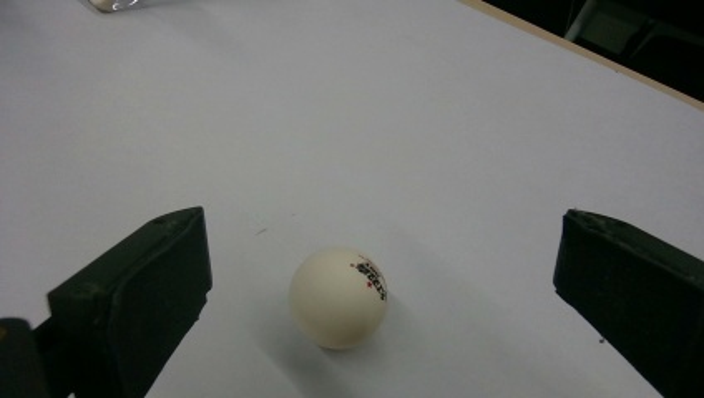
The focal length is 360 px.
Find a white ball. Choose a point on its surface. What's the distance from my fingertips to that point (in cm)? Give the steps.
Where the fingertips would meet: pixel (380, 219), depth ~ 11.2 cm
White ball: pixel (337, 294), depth ~ 13.1 cm
Forward = object depth - fingertip depth = 13.1 - 11.2 = 1.9 cm
Right of the fingertips ~ -1.4 cm
Down from the fingertips ~ 2.8 cm
Distance = sqrt(forward**2 + right**2 + down**2) = sqrt(1.9**2 + (-1.4)**2 + 2.8**2) = 3.7 cm
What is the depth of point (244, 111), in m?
0.24
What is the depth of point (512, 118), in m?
0.28
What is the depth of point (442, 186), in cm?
22.4
